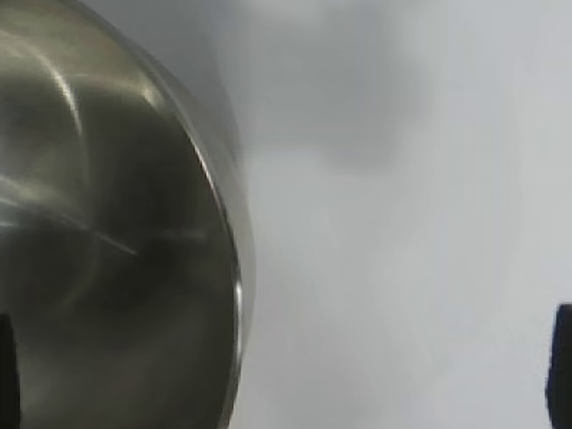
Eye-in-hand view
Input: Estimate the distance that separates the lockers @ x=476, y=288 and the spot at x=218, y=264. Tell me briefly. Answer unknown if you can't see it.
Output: unknown
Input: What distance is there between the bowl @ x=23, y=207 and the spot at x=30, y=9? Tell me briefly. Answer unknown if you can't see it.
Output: The direct distance between the bowl @ x=23, y=207 and the spot at x=30, y=9 works out to 6.4 cm.
